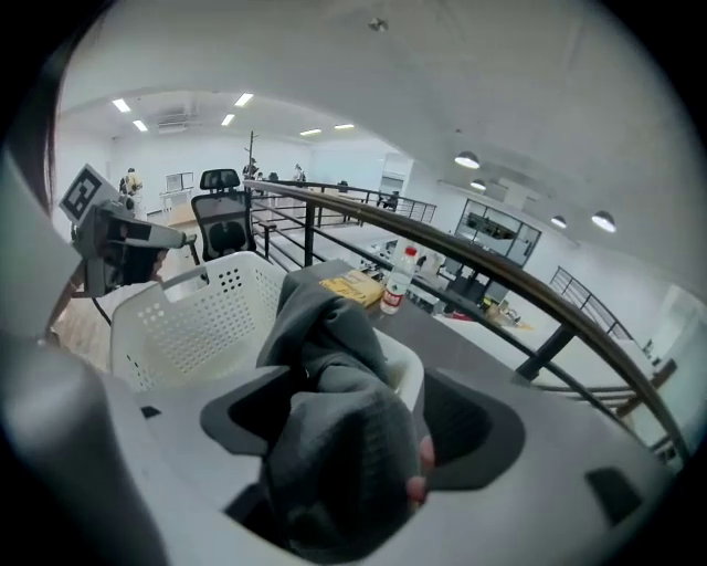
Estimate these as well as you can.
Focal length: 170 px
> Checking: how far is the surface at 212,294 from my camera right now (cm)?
25.1 centimetres
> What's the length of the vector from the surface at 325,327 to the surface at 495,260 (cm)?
58.5 centimetres
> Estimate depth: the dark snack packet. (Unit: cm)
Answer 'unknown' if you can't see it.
unknown
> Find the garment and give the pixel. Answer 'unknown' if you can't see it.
320,332
